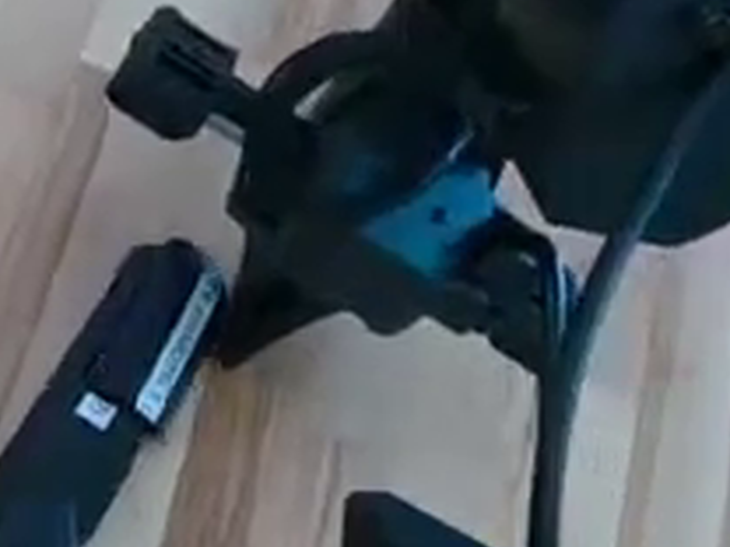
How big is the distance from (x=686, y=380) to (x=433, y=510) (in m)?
0.137

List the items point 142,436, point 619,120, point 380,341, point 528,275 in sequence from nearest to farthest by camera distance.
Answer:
point 619,120, point 528,275, point 142,436, point 380,341

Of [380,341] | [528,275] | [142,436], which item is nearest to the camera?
[528,275]

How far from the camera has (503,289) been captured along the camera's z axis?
349 millimetres

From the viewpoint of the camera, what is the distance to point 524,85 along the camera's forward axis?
0.993 ft

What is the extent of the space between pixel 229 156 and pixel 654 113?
0.720 feet

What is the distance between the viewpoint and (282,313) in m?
0.418

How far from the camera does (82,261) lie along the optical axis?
436 mm

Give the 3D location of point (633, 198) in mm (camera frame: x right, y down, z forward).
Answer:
(65, -18, 307)

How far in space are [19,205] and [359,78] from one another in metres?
0.157

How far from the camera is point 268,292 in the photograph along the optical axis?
1.370 ft

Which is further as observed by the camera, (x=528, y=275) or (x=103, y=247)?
(x=103, y=247)

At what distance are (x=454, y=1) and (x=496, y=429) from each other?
0.668 feet

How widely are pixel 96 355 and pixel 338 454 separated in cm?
10.5

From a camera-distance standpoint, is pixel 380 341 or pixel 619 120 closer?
pixel 619 120

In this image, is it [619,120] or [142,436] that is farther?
[142,436]

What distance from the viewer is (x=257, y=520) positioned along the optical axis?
0.427m

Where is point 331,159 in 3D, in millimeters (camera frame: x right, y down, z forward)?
(-11, -33, 341)

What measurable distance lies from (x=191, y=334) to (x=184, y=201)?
0.067 metres

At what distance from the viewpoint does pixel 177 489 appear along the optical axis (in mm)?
418

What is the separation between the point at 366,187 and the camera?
33.3 cm

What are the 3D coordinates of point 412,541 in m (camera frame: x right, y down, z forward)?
(0.004, 0.022, 0.093)

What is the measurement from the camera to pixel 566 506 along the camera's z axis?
1.577 feet
